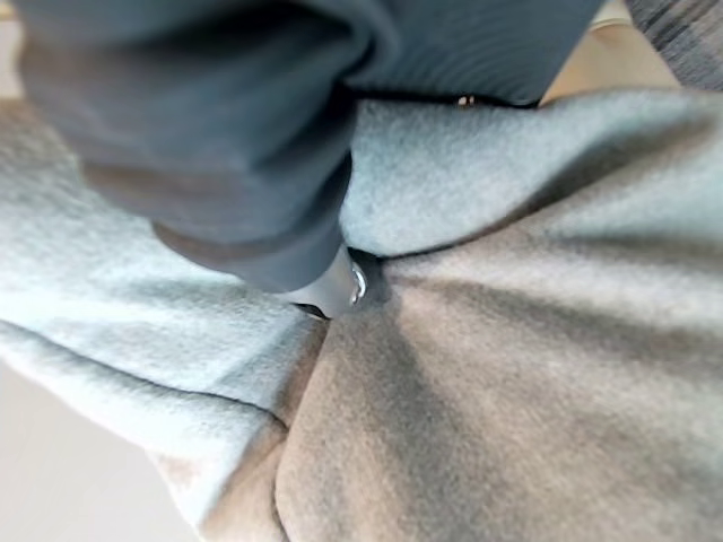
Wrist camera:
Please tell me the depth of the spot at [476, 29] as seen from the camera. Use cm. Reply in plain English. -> The distance from the camera to the spot at [476, 29] is 6.3 cm.
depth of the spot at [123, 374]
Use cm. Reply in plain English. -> The spot at [123, 374] lies at roughly 9.3 cm from the camera.
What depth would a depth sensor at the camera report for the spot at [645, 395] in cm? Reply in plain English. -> The spot at [645, 395] sits 9.5 cm from the camera.
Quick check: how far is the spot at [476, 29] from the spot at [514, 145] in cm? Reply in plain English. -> The distance of the spot at [476, 29] from the spot at [514, 145] is about 3.6 cm.
